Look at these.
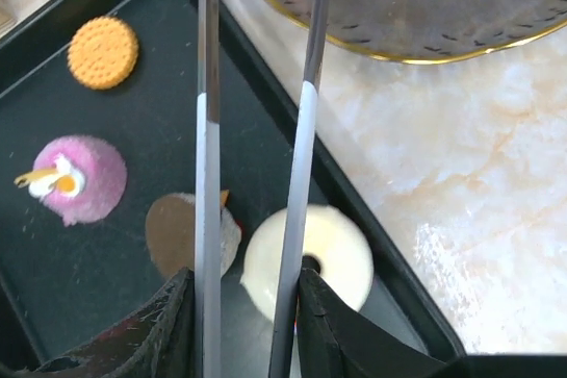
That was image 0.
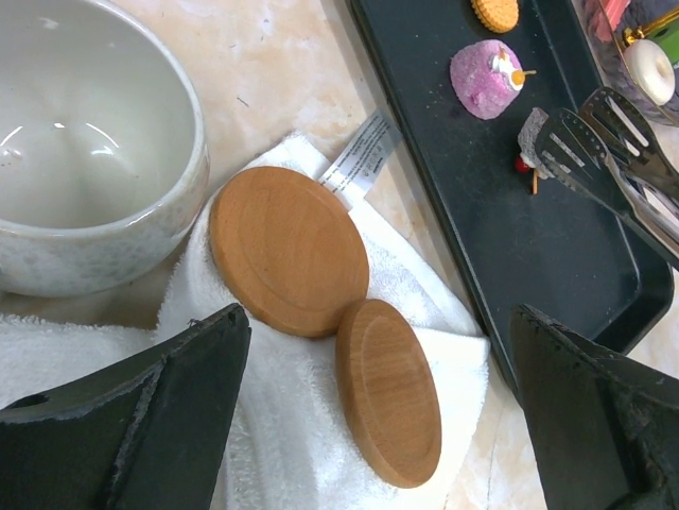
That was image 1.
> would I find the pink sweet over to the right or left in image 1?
right
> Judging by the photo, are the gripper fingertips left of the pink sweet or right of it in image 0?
right
